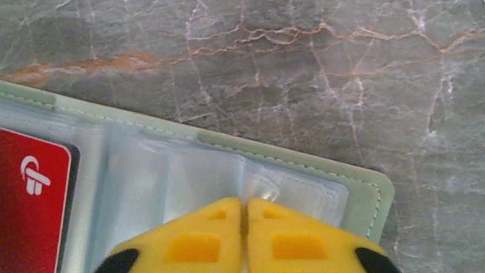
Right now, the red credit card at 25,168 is 6.2 cm from the gripper tips.
